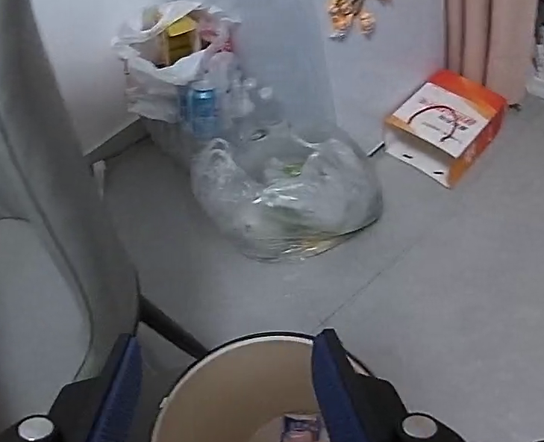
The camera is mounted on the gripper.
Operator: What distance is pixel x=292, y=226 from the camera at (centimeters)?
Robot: ~92.3 cm
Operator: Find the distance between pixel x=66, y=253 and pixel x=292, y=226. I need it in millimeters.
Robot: ~576 mm
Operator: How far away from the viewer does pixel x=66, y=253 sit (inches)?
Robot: ~15.5 in
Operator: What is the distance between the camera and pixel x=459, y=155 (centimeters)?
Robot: ~95.5 cm
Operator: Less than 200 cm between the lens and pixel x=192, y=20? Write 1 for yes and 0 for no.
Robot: 1
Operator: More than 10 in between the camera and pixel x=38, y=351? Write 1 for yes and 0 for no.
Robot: 1
